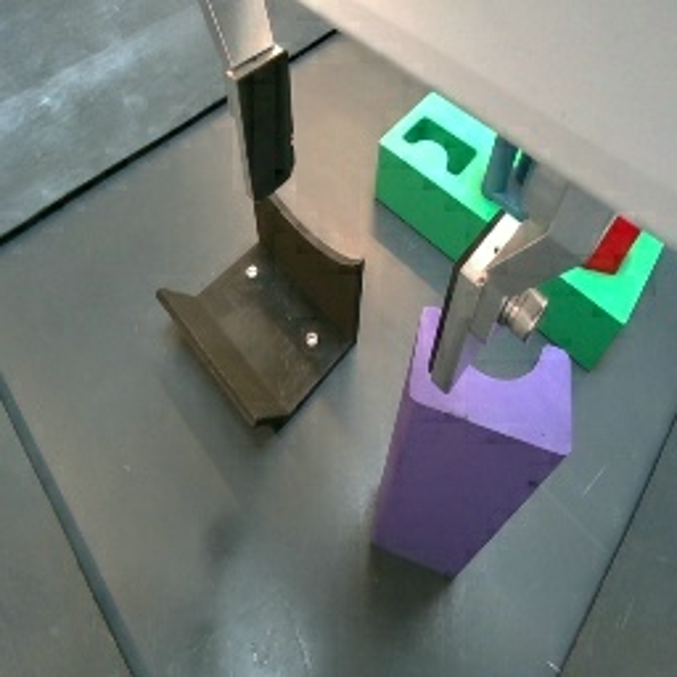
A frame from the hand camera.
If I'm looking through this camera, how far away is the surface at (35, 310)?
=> About 14 in from the camera.
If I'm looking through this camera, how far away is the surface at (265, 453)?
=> About 12 in from the camera.
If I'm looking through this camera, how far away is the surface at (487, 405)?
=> About 6 in from the camera.
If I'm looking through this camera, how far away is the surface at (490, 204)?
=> About 14 in from the camera.
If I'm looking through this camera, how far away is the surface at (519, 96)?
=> About 3 in from the camera.
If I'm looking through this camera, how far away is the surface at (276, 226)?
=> About 13 in from the camera.
